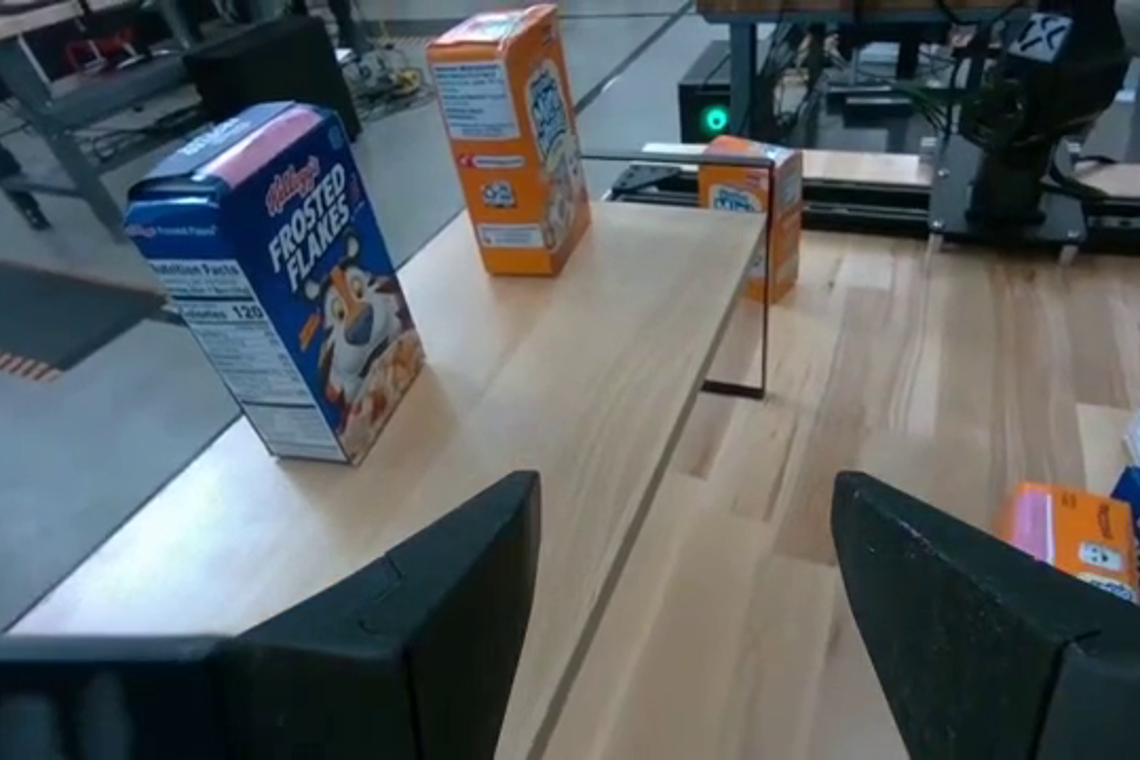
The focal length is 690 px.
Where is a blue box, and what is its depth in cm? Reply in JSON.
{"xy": [252, 218], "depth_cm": 21.7}
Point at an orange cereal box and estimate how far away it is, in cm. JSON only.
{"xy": [1067, 526], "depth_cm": 24.9}
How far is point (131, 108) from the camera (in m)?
3.155
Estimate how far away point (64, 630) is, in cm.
23.6
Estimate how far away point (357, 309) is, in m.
0.273
